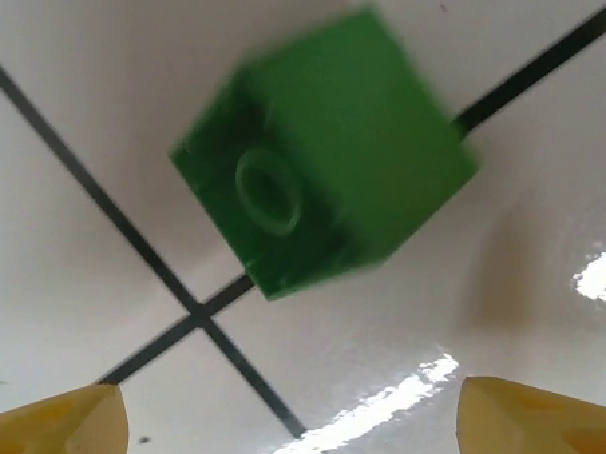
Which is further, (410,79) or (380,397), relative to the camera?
(380,397)

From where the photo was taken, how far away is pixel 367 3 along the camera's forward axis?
0.306 ft

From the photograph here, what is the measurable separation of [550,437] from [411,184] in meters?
0.04

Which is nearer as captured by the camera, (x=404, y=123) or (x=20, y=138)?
(x=404, y=123)

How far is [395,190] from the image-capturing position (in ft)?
0.28

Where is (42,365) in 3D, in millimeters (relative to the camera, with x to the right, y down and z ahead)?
(-64, 34, 128)

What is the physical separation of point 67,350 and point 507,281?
100mm

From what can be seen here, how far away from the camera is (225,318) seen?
0.380ft

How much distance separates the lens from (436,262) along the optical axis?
0.10 metres

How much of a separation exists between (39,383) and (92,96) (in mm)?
74

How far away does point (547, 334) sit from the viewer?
10.5 centimetres

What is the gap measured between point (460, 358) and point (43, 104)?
102 millimetres

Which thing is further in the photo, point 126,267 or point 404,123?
point 126,267

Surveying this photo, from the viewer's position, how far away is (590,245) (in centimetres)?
9.9

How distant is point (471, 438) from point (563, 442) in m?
0.02

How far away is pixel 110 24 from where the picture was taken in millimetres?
101

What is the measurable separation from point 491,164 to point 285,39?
4.4cm

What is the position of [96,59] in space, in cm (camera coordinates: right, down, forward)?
(-4.2, -3.4, 10.4)

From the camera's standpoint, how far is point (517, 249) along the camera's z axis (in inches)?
4.00

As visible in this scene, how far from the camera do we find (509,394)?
3.25 inches

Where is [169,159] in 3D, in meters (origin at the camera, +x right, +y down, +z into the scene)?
(-0.028, -0.014, 0.107)
